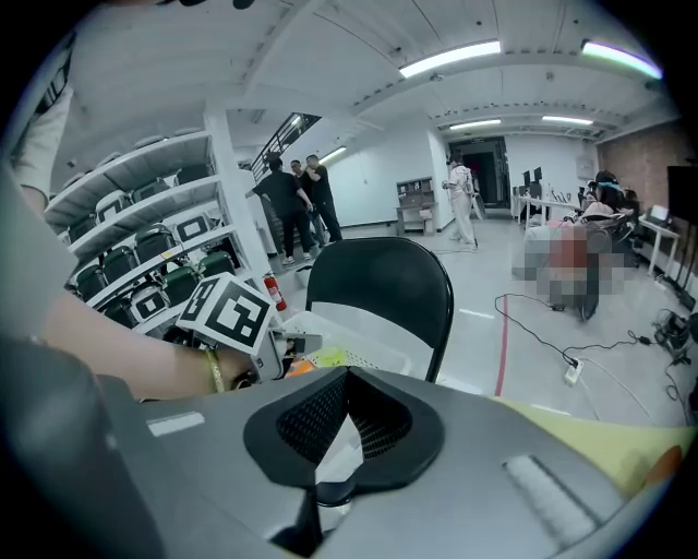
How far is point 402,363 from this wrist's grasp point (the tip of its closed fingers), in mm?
200

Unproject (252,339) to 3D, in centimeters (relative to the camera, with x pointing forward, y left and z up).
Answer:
(14.1, 9.2, -5.2)

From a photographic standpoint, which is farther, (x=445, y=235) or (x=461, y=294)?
(x=445, y=235)

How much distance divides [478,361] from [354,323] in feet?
3.081

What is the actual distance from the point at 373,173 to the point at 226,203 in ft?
12.348

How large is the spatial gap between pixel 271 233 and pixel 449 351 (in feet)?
13.134

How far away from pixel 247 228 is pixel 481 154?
21.231 ft

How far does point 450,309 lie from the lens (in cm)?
26.3

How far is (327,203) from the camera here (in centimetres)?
259.3

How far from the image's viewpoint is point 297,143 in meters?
3.461

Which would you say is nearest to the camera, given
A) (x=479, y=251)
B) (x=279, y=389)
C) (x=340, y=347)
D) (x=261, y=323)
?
(x=279, y=389)

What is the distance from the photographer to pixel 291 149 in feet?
11.989

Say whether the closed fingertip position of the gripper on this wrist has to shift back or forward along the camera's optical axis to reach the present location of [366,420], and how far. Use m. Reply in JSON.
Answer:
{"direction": "back", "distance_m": 0.019}

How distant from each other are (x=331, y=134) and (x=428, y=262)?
15.833 feet

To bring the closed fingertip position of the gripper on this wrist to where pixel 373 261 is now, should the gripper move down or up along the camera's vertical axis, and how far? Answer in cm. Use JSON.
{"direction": "up", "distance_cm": 10.7}

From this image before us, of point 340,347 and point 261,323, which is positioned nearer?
point 261,323

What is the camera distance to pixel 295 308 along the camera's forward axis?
1.829 m

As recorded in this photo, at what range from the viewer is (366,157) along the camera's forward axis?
3.714 metres

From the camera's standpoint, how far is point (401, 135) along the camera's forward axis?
2922 millimetres

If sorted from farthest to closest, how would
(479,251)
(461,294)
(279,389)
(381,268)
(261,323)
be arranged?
(479,251) → (461,294) → (381,268) → (261,323) → (279,389)

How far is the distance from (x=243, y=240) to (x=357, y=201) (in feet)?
12.637

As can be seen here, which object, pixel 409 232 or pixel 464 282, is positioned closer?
pixel 464 282

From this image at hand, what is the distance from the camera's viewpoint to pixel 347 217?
502.7 centimetres

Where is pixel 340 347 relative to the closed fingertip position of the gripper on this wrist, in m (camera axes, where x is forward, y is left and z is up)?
(0.312, 0.015, -0.113)

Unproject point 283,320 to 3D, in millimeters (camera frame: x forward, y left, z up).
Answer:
(1665, 703, -381)

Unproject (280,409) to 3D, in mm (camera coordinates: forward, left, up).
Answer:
(68, 34, -63)

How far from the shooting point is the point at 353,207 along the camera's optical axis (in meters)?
4.725
